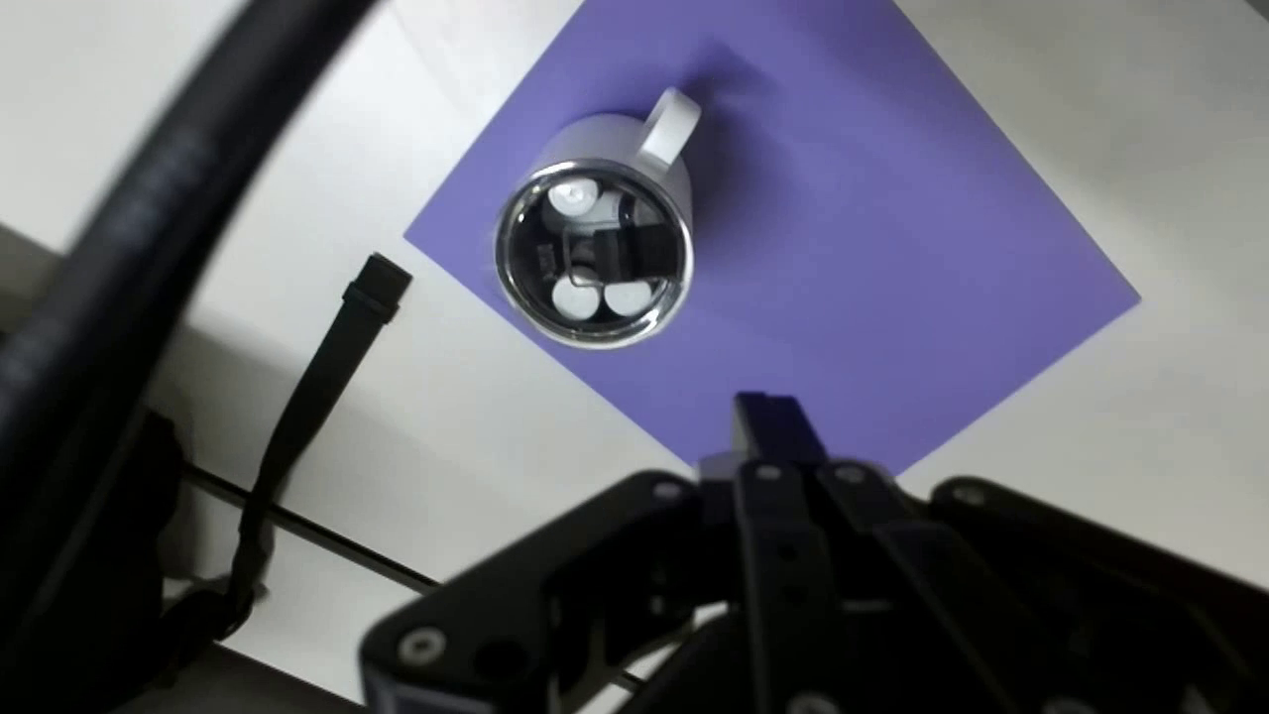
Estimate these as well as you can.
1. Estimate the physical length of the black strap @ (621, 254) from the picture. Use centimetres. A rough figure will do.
4 cm.
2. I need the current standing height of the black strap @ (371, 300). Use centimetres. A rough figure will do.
5 cm.
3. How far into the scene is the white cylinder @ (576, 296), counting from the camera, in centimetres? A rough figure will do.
33 cm.
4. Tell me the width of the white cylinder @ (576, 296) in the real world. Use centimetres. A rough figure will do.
2 cm.
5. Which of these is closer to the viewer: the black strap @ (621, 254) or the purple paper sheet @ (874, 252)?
The black strap.
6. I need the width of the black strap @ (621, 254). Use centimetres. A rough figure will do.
2 cm.
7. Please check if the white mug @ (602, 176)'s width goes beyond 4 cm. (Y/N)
Y.
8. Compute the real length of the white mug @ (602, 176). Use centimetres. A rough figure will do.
11 cm.
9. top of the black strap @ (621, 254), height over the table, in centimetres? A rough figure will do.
10 cm.
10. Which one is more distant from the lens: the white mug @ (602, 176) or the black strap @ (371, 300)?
The black strap.
